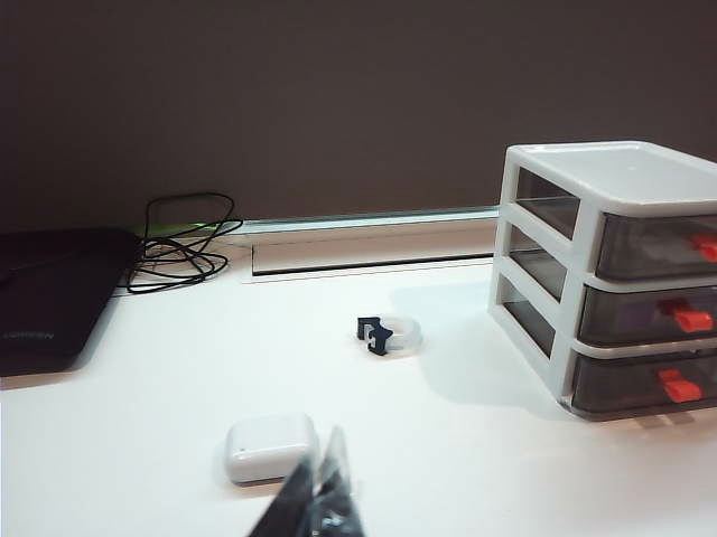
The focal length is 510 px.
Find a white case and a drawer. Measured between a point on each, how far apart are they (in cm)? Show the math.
White case: at (270, 449), depth ~ 30.7 cm
Drawer: at (650, 250), depth ~ 31.0 cm
Gap across the image ~ 25.9 cm
Depth gap = 31.0 - 30.7 = 0.3 cm
Straight-line distance = sqrt(gap across the image**2 + depth gap**2) = sqrt(25.9**2 + 0.3**2) = 25.9 cm
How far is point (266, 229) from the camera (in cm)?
67.1
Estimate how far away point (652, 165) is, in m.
0.375
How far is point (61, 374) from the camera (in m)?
0.405
